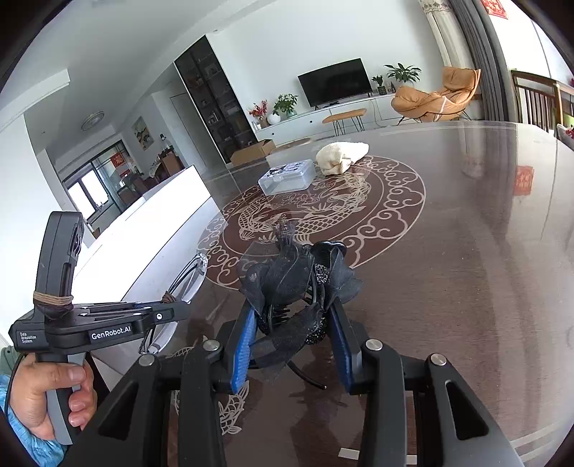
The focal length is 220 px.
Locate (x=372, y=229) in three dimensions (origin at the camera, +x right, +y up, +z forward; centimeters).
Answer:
(8.3, 1.7, 21.2)

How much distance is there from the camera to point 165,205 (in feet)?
1.41

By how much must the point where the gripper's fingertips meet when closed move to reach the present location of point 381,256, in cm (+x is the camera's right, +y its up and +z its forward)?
(7.8, 2.8, 5.3)

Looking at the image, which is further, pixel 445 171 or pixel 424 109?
pixel 424 109

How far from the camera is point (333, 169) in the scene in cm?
33.4

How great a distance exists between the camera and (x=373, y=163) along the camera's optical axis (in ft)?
1.09

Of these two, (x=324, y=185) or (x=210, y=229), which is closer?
(x=324, y=185)

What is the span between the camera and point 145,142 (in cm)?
383.6

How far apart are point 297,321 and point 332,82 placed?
3026 mm

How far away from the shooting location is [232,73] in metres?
2.39

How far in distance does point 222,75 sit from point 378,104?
226.0 centimetres

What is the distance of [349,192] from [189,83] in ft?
12.81

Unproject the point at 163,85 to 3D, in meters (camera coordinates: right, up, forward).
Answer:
(-2.491, 3.155, 2.924)

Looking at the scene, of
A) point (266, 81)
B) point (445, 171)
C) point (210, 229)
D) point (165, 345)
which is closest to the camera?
point (165, 345)

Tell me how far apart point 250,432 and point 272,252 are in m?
0.12

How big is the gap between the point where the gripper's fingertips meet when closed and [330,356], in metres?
0.04

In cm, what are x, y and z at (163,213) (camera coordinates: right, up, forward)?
(-27.9, 7.3, 42.4)

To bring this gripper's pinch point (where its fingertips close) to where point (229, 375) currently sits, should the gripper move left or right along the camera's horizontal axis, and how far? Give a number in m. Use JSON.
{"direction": "left", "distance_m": 0.022}

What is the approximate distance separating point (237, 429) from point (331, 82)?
10.144 feet

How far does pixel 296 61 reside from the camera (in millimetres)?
2145

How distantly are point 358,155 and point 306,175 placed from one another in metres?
0.10

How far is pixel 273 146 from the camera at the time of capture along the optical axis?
113.26 inches

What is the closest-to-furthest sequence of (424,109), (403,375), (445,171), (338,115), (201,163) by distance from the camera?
1. (403,375)
2. (445,171)
3. (424,109)
4. (338,115)
5. (201,163)

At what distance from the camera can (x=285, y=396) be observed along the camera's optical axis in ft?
0.40

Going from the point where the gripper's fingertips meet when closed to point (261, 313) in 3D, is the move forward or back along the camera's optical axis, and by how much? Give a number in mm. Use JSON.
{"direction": "back", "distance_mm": 21}

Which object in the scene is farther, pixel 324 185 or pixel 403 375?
pixel 324 185

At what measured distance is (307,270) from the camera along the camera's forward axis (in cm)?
11.9
